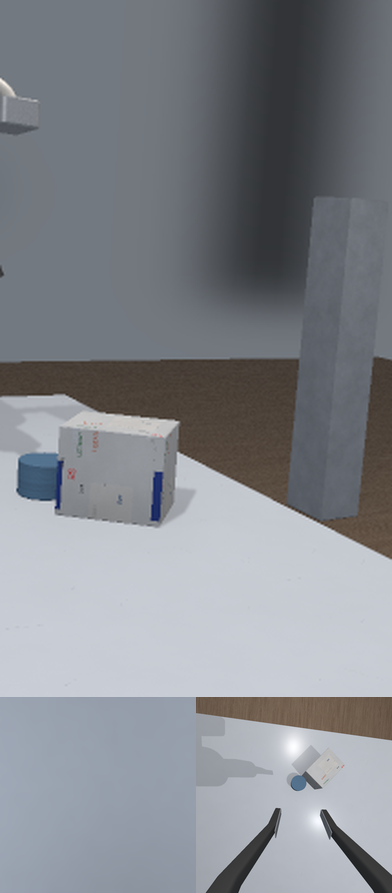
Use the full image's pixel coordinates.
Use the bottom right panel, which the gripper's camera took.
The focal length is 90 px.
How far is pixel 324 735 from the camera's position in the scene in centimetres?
31.3

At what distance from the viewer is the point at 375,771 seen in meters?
0.329

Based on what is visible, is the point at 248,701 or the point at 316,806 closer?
the point at 316,806

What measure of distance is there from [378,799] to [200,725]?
64.0 centimetres

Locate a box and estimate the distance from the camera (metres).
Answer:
(323,770), 0.238 metres

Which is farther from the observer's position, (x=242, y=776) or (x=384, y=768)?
(x=384, y=768)

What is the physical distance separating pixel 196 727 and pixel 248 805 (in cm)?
29.0

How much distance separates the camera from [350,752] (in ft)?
1.052

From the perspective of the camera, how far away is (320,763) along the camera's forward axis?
23.8 cm

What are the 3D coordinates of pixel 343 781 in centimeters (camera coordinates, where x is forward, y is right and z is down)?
(32.0, 17.2, -4.8)

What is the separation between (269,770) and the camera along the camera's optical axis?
0.302 meters

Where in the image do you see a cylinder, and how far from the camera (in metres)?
(298,783), 0.279 metres

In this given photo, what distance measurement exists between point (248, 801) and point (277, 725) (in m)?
0.269

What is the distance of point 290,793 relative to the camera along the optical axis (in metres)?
0.308

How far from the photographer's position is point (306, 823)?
0.314m

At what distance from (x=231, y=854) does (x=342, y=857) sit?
377 millimetres

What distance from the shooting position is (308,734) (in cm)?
30.9

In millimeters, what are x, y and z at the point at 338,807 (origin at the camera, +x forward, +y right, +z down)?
(321, 155, 45)

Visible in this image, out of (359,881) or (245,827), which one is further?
(359,881)
